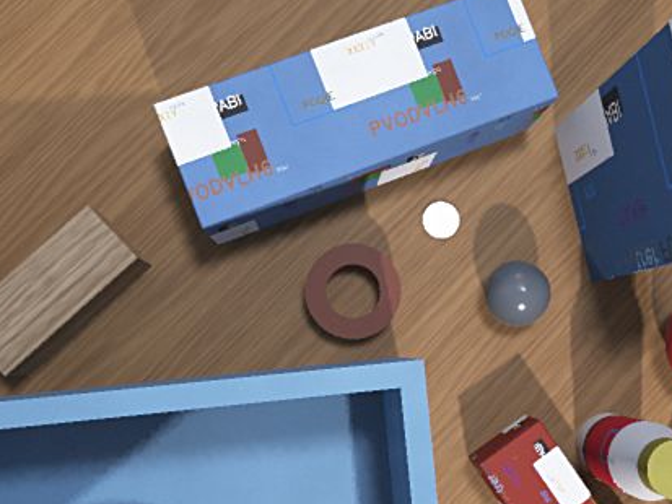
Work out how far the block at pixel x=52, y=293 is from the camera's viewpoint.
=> The block at pixel x=52, y=293 is at a depth of 45.4 cm.
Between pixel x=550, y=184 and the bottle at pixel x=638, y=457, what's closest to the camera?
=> Checking pixel x=550, y=184 against the bottle at pixel x=638, y=457, the one with less depth is the bottle at pixel x=638, y=457.
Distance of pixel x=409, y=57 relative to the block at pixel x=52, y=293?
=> Measured point to point, the block at pixel x=52, y=293 and pixel x=409, y=57 are 23.1 cm apart.
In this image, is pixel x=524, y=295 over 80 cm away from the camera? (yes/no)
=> no
